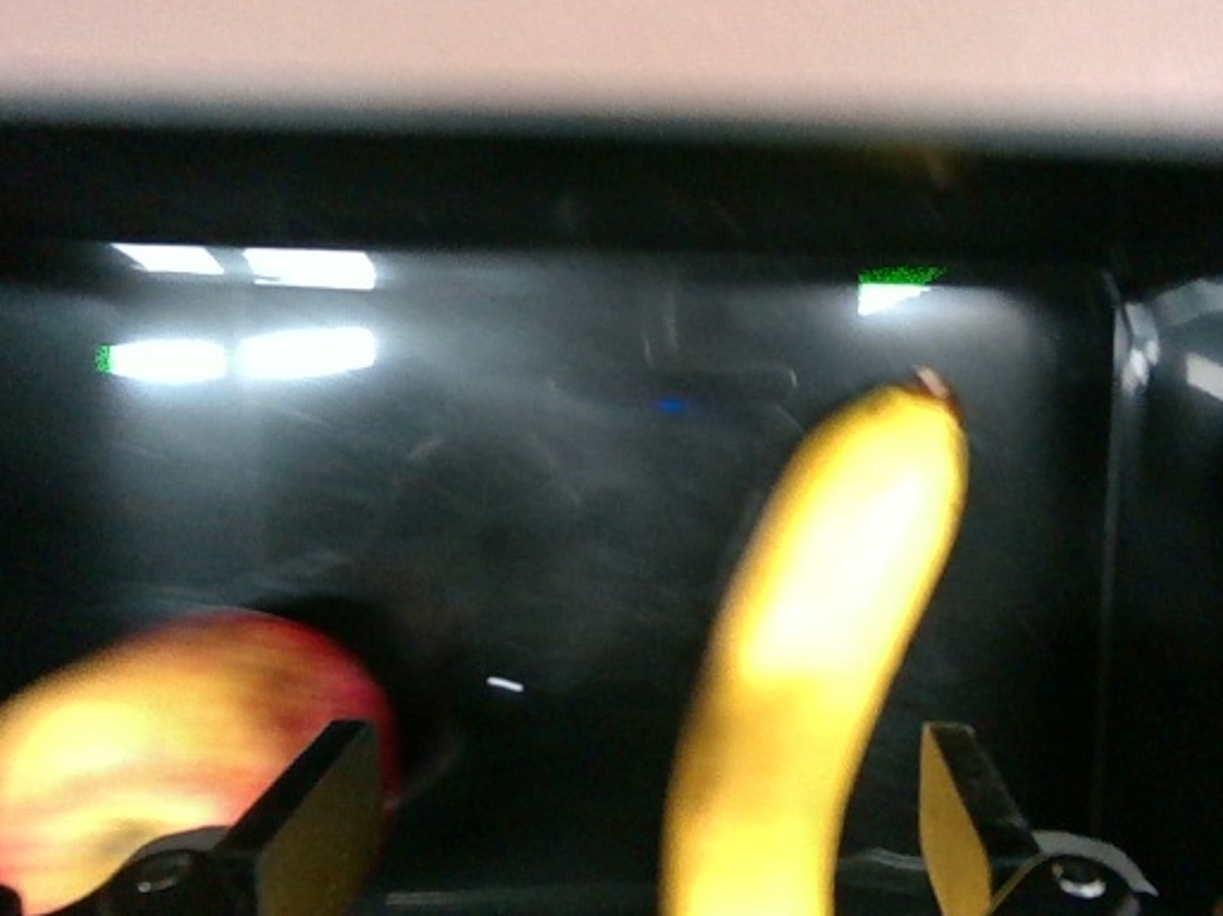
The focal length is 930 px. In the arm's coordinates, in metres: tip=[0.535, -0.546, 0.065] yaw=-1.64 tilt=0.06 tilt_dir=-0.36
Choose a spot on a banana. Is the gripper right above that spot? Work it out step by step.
Banana: pixel (830, 588)
Spot straight below the gripper: (663, 666)
Error right in the picture: about 0.035 m
Error up in the picture: about 0.028 m
Picture right, in the arm's axes = (cos(yaw), sin(yaw)) = (cos(-1.64), sin(-1.64)) = (-0.069, -0.998)
Picture up, in the arm's axes = (-sin(yaw), cos(yaw)) = (0.998, -0.069)
Move = error right * picture right + error up * picture up = 0.035 * (-0.069, -0.998) + 0.028 * (0.998, -0.069) = (0.026, -0.037) m
Goal = tip + move = (0.535, -0.546) + (0.026, -0.037) = (0.561, -0.583) m
Length of the move = sqrt(0.026^2 + (-0.037)^2) = 0.045 m
Lined up (within 0.02 m)? 0.045 >= 0.02, so no
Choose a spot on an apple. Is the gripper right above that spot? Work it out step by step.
Apple: pixel (158, 735)
Spot straight below the gripper: (663, 666)
Error right in the picture: about -0.090 m
Error up in the picture: about 0.007 m, after correcting for the viewing angle (in raw pixels, the point is below the landing spot)
Picture right, in the arm's axes = (cos(yaw), sin(yaw)) = (cos(-1.64), sin(-1.64)) = (-0.069, -0.998)
Picture up, in the arm's axes = (-sin(yaw), cos(yaw)) = (0.998, -0.069)
Move = error right * picture right + error up * picture up = -0.090 * (-0.069, -0.998) + 0.007 * (0.998, -0.069) = (0.013, 0.089) m
Goal = tip + move = (0.535, -0.546) + (0.013, 0.089) = (0.548, -0.457) m
Length of the move = sqrt(0.013^2 + 0.089^2) = 0.090 m
Lined up (within 0.02 m)? 0.090 >= 0.02, so no
